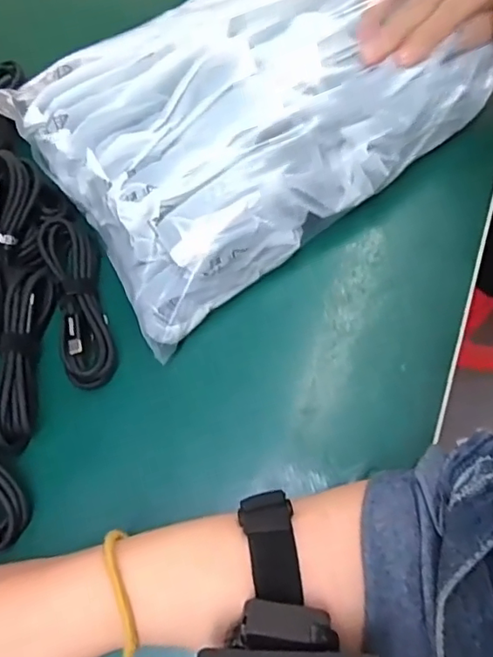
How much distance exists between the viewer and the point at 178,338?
0.33m

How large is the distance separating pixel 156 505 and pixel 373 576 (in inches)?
6.54

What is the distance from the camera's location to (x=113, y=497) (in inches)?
13.64

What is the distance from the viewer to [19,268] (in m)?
0.35

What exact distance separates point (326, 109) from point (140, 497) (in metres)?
0.27

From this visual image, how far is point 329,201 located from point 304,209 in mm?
18

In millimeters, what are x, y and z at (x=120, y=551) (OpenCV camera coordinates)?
(-57, 100, 248)

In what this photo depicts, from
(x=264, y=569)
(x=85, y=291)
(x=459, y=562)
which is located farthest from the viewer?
(x=85, y=291)

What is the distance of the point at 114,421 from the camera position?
1.176 feet

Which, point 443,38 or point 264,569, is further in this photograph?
point 443,38

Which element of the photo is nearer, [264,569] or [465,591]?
[465,591]

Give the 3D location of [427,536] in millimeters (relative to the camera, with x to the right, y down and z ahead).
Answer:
(74, 85, 231)

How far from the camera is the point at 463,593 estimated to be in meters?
0.21

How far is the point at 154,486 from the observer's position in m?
0.36

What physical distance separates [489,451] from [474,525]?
0.03 metres

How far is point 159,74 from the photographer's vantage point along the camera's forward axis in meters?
0.34

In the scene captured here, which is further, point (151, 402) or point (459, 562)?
point (151, 402)

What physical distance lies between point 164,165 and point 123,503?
212 mm

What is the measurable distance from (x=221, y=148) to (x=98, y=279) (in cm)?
11.9

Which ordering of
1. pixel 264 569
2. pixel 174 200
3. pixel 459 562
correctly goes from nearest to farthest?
pixel 459 562 < pixel 264 569 < pixel 174 200

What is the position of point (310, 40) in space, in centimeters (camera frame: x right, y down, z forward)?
(4.0, -18.2, 33.9)

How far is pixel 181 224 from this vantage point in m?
0.31

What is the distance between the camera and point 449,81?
1.140ft
